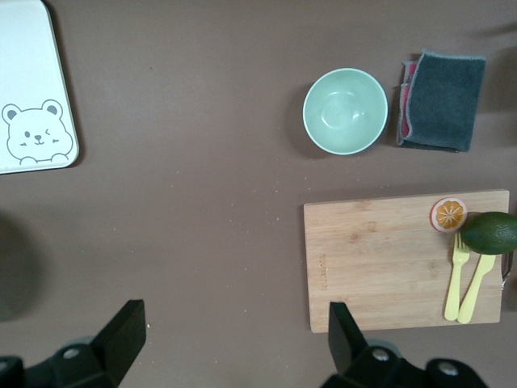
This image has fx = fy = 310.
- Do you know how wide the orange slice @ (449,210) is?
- 5.5 centimeters
